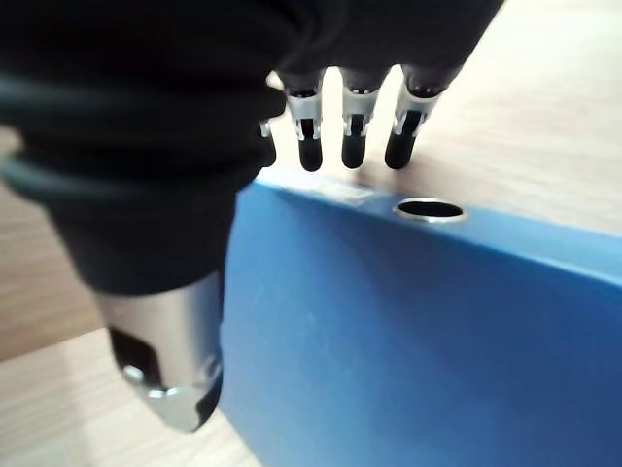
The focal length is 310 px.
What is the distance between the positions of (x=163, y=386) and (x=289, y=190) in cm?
8.1

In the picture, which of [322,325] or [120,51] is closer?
[120,51]

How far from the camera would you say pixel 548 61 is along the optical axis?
125 millimetres

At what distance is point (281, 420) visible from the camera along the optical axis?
0.173 meters

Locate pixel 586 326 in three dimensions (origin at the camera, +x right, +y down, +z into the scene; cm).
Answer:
(6.1, 1.6, 6.4)

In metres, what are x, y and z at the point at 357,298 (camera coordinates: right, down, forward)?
(0.022, 0.018, 0.110)

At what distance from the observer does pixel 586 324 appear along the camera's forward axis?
0.209ft

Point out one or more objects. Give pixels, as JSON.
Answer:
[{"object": "folder", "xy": [419, 321]}]

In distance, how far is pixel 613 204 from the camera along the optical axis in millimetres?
107

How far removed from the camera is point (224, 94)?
0.159 ft

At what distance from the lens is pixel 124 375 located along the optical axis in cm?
7.0

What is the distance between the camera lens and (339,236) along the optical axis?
0.357 ft

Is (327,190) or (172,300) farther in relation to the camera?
(327,190)

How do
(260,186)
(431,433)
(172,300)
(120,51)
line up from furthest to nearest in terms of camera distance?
(260,186), (431,433), (172,300), (120,51)

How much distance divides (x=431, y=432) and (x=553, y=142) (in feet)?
0.390

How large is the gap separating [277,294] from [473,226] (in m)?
0.088

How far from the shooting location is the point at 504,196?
12.9 cm

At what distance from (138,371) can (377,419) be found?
91mm
